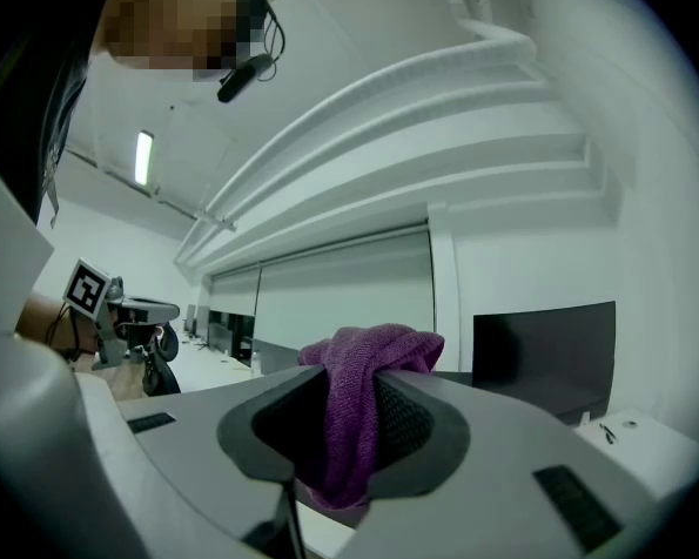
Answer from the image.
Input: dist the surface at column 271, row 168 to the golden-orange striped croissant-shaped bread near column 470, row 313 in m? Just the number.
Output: No golden-orange striped croissant-shaped bread in this image
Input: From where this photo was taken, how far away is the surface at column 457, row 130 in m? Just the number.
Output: 0.69
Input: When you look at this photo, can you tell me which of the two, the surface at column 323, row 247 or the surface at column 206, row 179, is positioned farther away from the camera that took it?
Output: surface at column 206, row 179
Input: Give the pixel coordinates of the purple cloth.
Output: column 361, row 408
